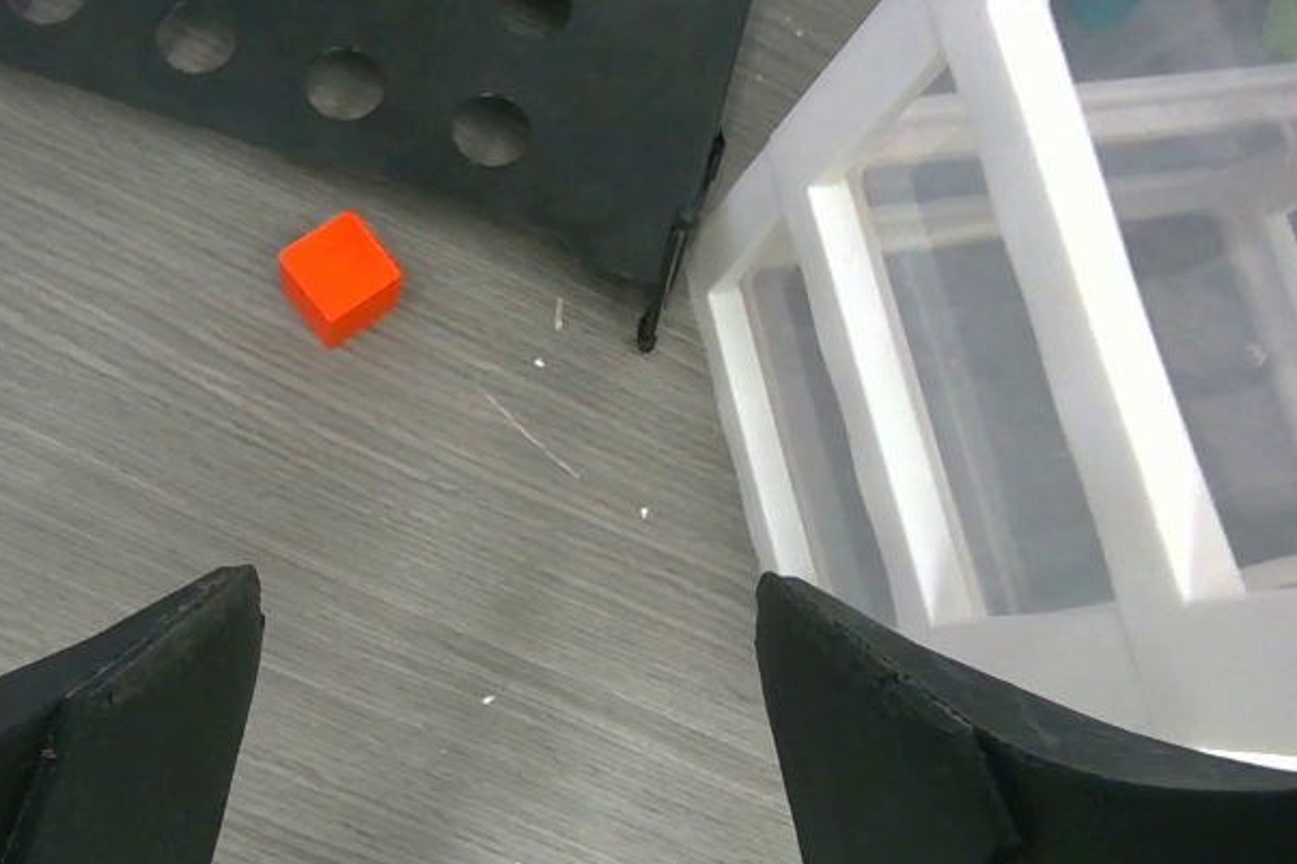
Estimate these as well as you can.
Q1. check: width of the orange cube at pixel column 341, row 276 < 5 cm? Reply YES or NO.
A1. YES.

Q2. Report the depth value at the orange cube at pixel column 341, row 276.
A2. I'd say 25.6 cm.

